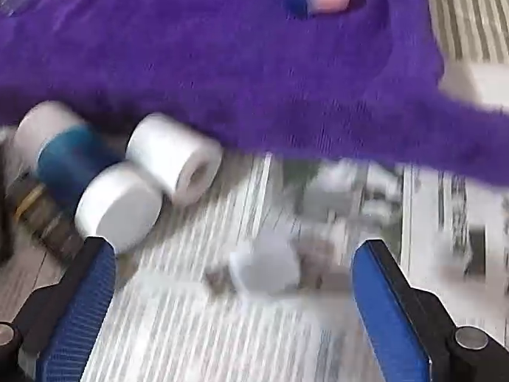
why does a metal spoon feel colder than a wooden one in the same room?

metal conducts heat away from your hand faster than wood does.

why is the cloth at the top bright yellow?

it's actually purple, not yellow.

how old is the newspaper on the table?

can't tell from the photo

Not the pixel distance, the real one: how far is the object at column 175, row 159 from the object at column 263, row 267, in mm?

about 56 millimetres

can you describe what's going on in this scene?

a gripper with blue pads is reaching over a surface covered in newspaper, with a small blurry white object between its fingers. off to the left there's a bottle with a white cap lying next to a white roll. a cloth is spread across the back.

